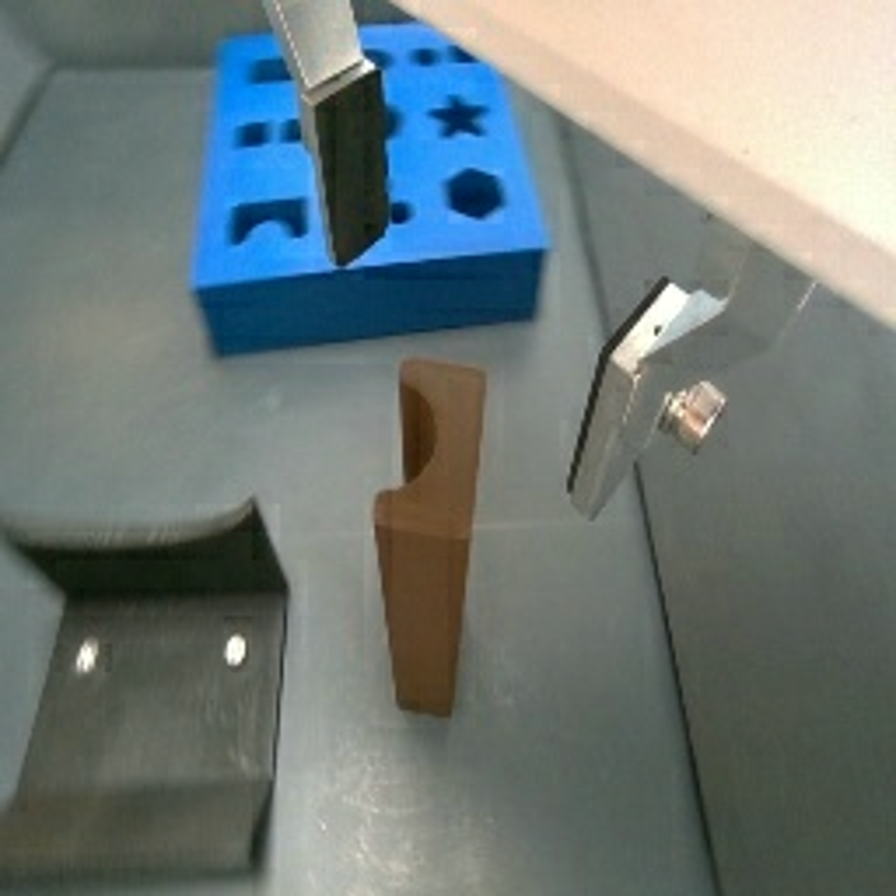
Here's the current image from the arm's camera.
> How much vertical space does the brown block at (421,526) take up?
150 mm
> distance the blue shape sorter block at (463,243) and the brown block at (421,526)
232 mm
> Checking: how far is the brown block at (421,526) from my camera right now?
154 mm
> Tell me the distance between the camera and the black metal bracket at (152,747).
262 mm
